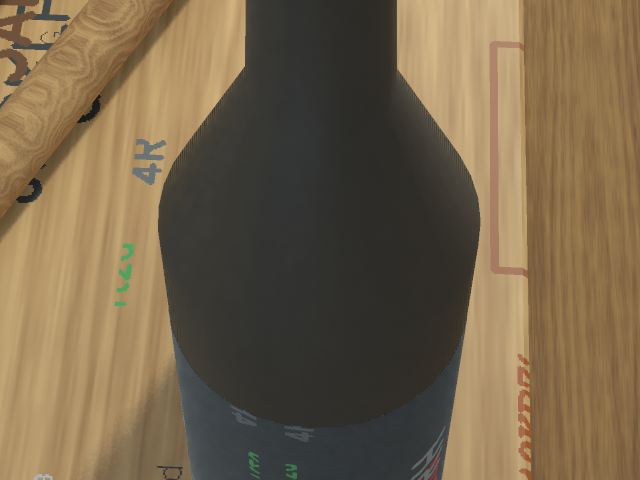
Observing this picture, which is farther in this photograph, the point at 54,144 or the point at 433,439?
the point at 54,144

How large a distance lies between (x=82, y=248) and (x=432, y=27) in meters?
0.166

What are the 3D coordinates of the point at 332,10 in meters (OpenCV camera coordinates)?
(0.002, -0.043, 0.318)

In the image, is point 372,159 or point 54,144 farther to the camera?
point 54,144

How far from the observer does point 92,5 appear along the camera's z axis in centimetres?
64.6

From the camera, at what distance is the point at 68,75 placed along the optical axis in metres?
0.628

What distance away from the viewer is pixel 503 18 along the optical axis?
67.5cm

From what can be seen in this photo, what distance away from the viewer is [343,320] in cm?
37.7

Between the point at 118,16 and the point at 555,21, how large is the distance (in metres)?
1.267

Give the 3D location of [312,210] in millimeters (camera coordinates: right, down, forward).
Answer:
(-2, -6, 361)

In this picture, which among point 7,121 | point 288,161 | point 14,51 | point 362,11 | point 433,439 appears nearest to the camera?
point 362,11

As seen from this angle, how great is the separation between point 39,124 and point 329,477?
23.2cm

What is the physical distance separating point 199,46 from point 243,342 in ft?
0.982

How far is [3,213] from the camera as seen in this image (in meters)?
0.613

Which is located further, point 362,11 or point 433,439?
point 433,439

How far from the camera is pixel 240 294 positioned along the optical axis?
1.242 feet

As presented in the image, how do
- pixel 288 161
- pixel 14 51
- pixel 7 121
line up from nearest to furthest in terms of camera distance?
1. pixel 288 161
2. pixel 7 121
3. pixel 14 51

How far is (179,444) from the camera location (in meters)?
0.575

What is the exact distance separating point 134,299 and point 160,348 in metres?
0.022

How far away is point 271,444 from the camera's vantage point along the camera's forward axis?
1.394 ft

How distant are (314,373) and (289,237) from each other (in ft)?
0.130

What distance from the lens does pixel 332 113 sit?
34.3 cm

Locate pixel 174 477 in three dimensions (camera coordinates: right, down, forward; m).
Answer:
(-0.048, 0.079, 0.569)
